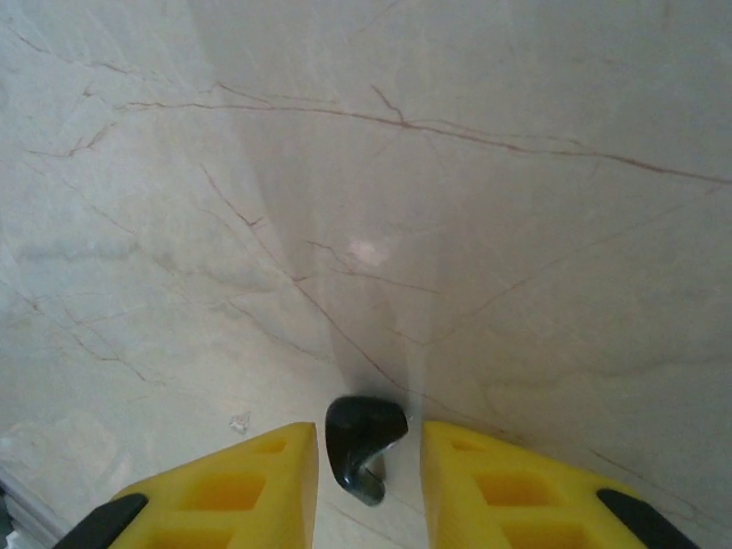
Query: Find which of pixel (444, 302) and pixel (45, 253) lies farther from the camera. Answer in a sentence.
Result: The more distant is pixel (45, 253).
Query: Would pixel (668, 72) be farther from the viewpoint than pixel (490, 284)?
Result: No
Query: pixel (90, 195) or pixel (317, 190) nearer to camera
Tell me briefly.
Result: Pixel (317, 190).
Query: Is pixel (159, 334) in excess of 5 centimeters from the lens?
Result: Yes
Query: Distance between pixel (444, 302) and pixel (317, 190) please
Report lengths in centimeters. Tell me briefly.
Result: Looks like 3.1 centimeters.
